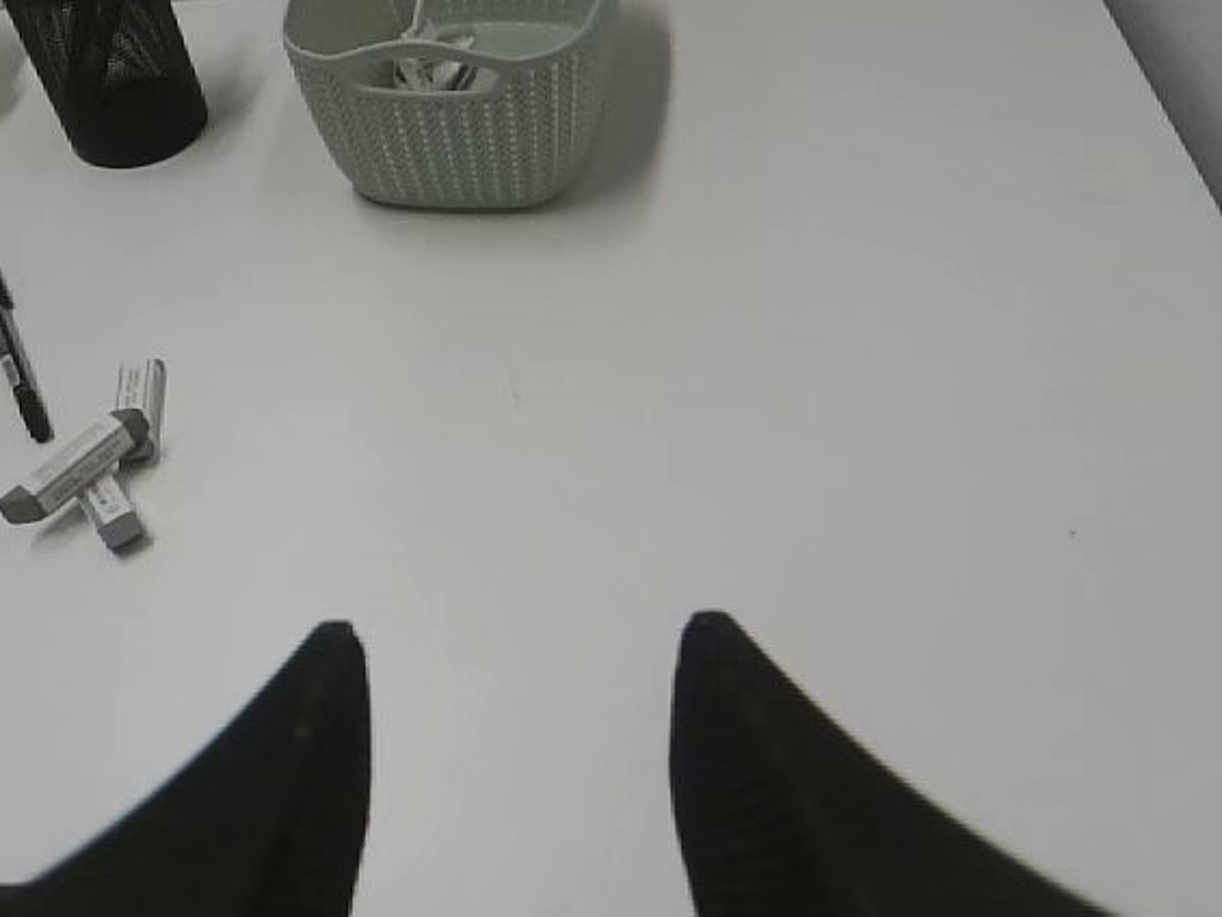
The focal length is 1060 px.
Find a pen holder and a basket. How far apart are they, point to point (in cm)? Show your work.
Pen holder: at (109, 57), depth ≈ 54.8 cm
Basket: at (498, 143), depth ≈ 49.1 cm
Offset in the image plane ≈ 21.0 cm
Depth offset = 54.8 − 49.1 = 5.7 cm
Distance = √(offset in the image plane² + depth offset²) = √(21.0² + 5.7²) = 21.8 cm
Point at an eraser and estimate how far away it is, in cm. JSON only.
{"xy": [120, 526], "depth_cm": 41.3}
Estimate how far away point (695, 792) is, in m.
0.109
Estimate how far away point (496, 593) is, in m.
0.391
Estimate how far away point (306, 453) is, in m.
0.442
